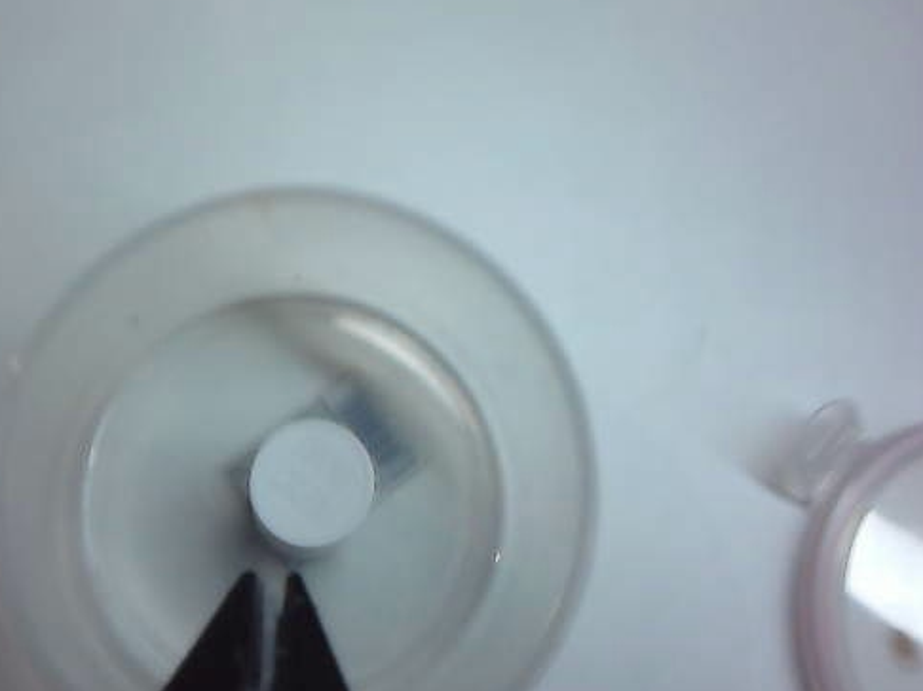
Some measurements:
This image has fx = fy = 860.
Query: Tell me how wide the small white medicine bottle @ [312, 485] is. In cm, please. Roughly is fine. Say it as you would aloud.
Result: Three centimetres
